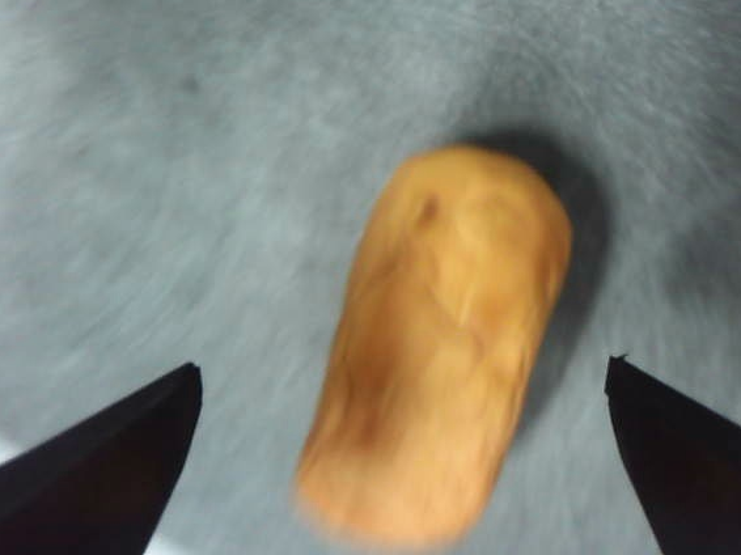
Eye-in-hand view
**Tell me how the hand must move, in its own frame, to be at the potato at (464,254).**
Right by 1.1 cm, up by 2.6 cm, forward by 0.6 cm.

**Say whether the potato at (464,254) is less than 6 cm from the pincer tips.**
Yes.

